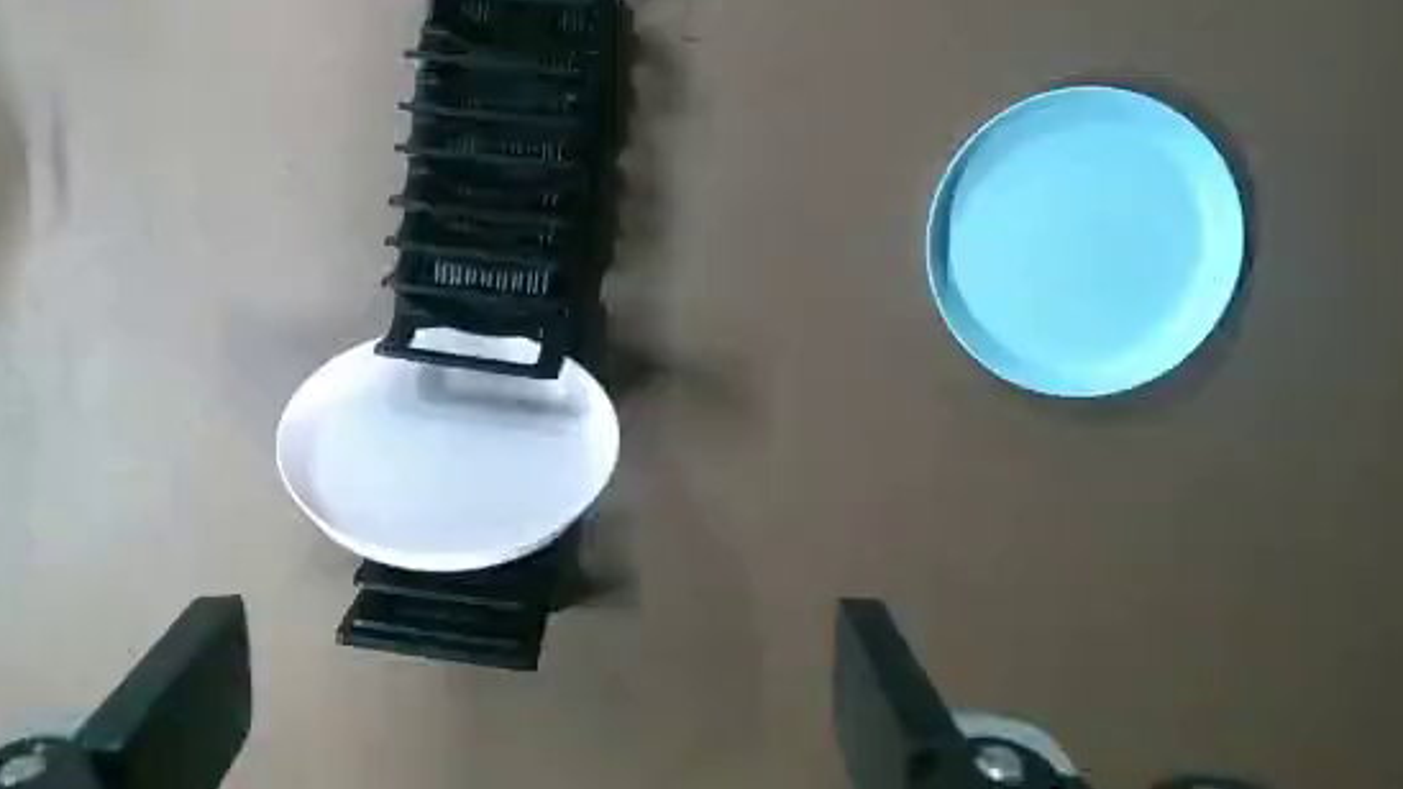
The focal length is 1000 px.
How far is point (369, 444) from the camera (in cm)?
55.5
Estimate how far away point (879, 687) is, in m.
0.11
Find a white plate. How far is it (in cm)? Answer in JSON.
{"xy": [1086, 216], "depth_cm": 60.0}
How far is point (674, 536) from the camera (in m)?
0.64
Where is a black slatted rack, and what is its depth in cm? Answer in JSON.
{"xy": [505, 203], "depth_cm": 58.2}
